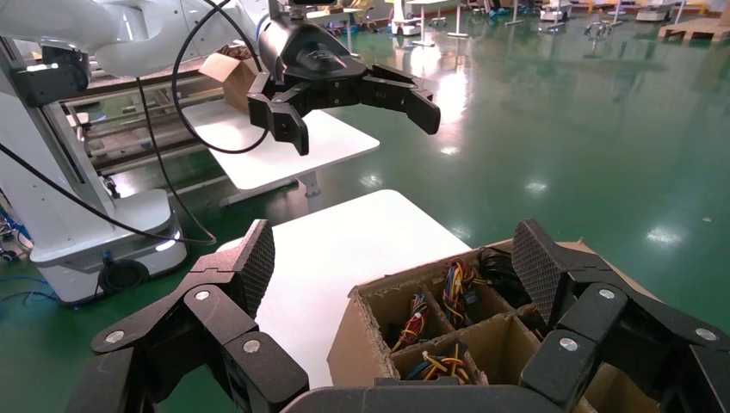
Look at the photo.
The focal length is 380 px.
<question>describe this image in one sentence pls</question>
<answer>A wrist-camera view past black gripper fingers shows a divided cardboard box holding wire bundles by a white table, with another robot arm and gripper nearby on a shiny green floor.</answer>
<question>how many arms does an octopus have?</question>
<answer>An octopus has eight arms.</answer>
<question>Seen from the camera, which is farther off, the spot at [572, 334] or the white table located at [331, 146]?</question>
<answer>the white table located at [331, 146]</answer>
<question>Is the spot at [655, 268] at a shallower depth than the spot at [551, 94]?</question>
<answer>yes</answer>
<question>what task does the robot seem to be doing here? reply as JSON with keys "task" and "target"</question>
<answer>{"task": "picking or sorting items at a divided container", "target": "bundles of coloured wires"}</answer>
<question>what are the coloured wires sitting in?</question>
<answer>in a cardboard box's compartments</answer>
